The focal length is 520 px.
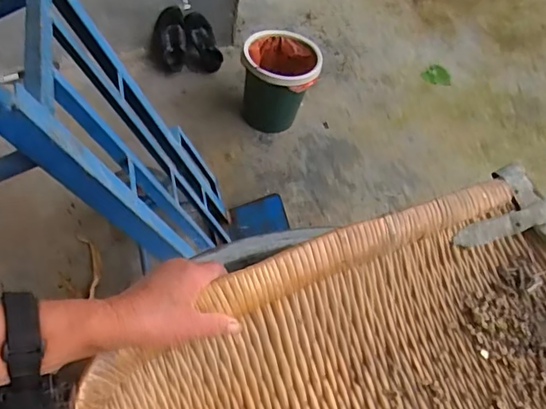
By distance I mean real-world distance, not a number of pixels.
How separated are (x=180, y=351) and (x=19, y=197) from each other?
117.9cm

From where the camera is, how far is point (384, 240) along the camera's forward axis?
510 millimetres

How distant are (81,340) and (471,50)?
6.017ft

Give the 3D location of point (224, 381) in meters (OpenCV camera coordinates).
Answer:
(-0.048, 0.174, 0.511)

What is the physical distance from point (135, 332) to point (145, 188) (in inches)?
25.04

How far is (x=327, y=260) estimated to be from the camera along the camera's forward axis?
49.6 cm

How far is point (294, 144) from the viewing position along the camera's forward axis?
1.713m

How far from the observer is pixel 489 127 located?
1862 millimetres

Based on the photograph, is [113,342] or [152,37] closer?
[113,342]

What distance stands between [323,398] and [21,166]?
497mm

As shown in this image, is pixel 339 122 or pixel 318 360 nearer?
pixel 318 360

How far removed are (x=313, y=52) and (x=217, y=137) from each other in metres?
0.426

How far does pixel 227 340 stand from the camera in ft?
1.605

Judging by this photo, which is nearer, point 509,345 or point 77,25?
point 509,345

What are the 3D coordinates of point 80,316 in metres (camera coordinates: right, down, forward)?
(-0.145, 0.084, 0.384)

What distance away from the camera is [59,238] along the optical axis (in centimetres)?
152.0

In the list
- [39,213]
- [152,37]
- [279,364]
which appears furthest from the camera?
[152,37]

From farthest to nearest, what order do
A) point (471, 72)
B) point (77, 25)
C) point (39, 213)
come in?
point (471, 72)
point (39, 213)
point (77, 25)

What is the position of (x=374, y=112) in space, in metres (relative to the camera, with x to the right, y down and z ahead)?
(0.370, -0.336, 1.888)

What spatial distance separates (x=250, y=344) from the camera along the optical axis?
0.502 m

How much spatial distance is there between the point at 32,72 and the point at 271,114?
0.977 metres

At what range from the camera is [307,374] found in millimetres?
531

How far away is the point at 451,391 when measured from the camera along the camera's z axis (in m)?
0.523
